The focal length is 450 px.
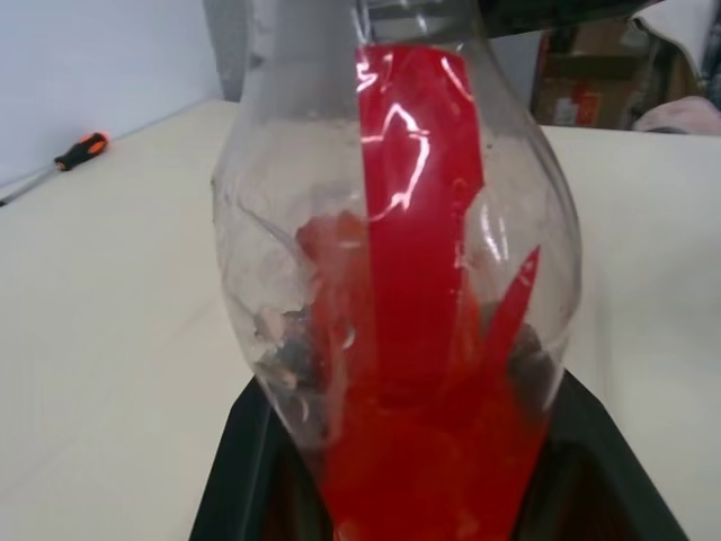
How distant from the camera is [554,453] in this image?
0.068 metres

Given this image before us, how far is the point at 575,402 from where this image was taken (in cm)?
7.2

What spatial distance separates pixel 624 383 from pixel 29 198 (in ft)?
2.011

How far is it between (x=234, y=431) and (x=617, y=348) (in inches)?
10.23

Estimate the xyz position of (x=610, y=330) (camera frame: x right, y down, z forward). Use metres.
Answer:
(0.152, 0.037, 0.273)

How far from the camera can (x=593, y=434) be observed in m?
0.067

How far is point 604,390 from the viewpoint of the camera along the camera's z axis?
24.1 cm

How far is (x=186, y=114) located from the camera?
2.502ft

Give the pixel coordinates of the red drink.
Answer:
(423, 452)

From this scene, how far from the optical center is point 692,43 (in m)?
0.961

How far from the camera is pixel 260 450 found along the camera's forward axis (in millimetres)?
64

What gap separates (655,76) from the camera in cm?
102.9

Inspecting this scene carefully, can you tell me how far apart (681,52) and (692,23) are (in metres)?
0.055

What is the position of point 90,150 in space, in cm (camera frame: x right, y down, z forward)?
(-37.3, -16.5, 61.0)
